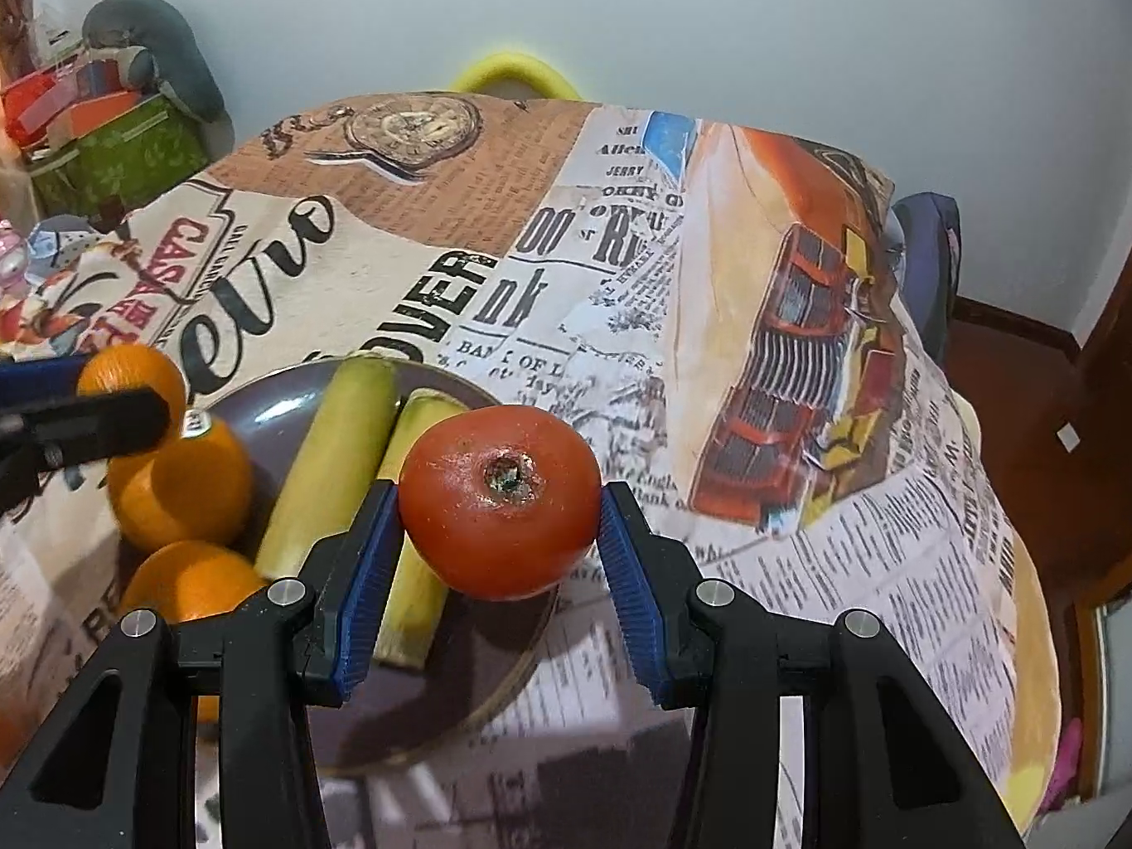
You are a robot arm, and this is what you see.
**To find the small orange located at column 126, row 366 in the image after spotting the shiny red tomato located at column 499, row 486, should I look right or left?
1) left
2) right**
1)

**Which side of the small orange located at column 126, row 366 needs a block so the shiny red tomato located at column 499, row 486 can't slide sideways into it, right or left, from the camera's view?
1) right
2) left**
1)

